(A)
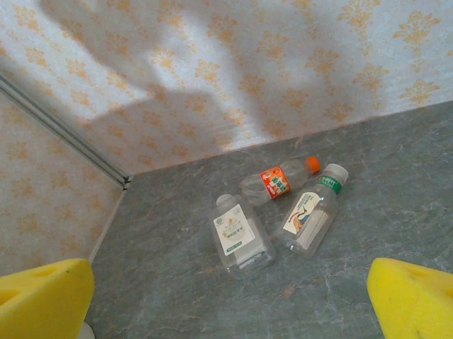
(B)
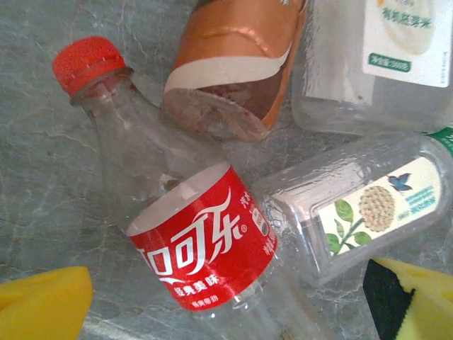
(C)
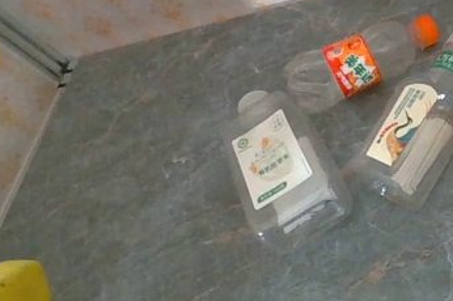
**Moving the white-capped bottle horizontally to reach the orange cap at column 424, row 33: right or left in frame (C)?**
right

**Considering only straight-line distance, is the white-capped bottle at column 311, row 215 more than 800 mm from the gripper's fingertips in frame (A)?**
No

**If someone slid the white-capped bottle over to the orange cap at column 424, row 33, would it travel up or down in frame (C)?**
up

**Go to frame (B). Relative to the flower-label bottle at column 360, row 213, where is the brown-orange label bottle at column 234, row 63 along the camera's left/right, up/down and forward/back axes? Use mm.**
left: 64, up: 64 and back: 24

